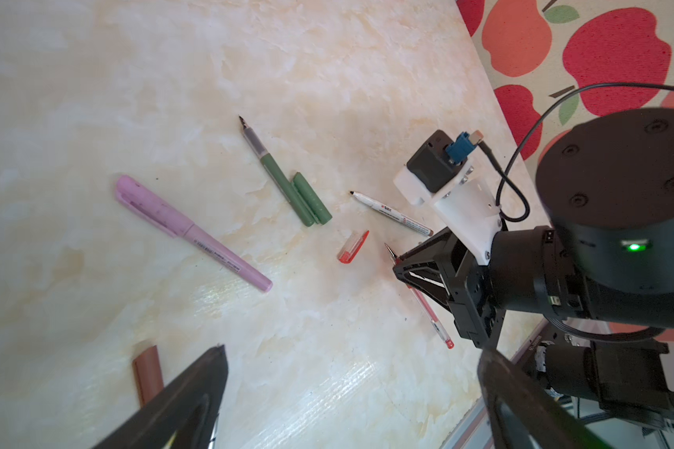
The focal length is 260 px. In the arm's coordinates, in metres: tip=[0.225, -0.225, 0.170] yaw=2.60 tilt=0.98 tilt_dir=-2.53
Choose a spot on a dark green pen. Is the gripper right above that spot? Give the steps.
Dark green pen: pixel (293, 197)
Where the gripper would land: (251, 341)
Gap right in the image ≈ 0.021 m
Gap up in the image ≈ 0.122 m
Image right, in the arm's axes = (cos(yaw), sin(yaw)) = (cos(2.60), sin(2.60)) = (-0.857, 0.516)
Image up, in the arm's axes = (-sin(yaw), cos(yaw)) = (-0.516, -0.857)
Move = gap right * image right + gap up * image up = 0.021 * (-0.857, 0.516) + 0.122 * (-0.516, -0.857) = (-0.081, -0.094) m
Goal = tip + move = (0.225, -0.225) + (-0.081, -0.094) = (0.144, -0.319) m
Length of the move = sqrt((-0.081)^2 + (-0.094)^2) = 0.124 m
Lined up (within 0.02 m)? 0.124 >= 0.02, so no
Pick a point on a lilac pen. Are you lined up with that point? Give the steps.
Lilac pen: pixel (135, 197)
Where the gripper would land: (251, 341)
Gap right in the image ≈ -0.099 m
Gap up in the image ≈ 0.095 m
Image right, in the arm's axes = (cos(yaw), sin(yaw)) = (cos(2.60), sin(2.60)) = (-0.857, 0.516)
Image up, in the arm's axes = (-sin(yaw), cos(yaw)) = (-0.516, -0.857)
Move = gap right * image right + gap up * image up = -0.099 * (-0.857, 0.516) + 0.095 * (-0.516, -0.857) = (0.036, -0.132) m
Goal = tip + move = (0.225, -0.225) + (0.036, -0.132) = (0.261, -0.357) m
Length of the move = sqrt(0.036^2 + (-0.132)^2) = 0.137 m
Lined up (within 0.02 m)? 0.137 >= 0.02, so no
